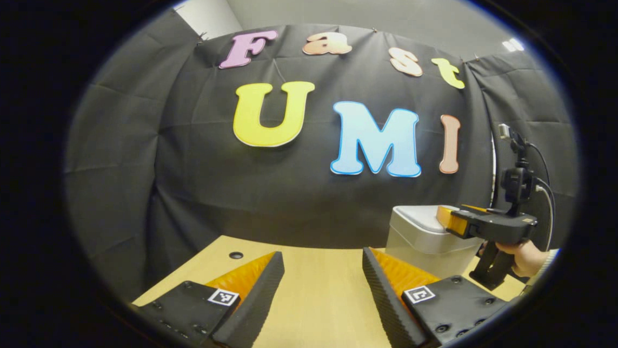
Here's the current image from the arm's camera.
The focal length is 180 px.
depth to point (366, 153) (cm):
66.4
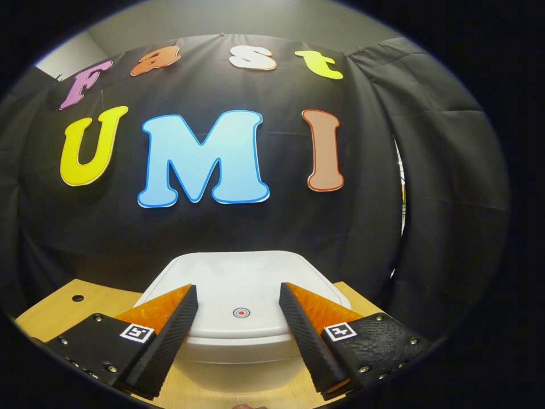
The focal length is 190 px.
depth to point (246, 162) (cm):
44.4
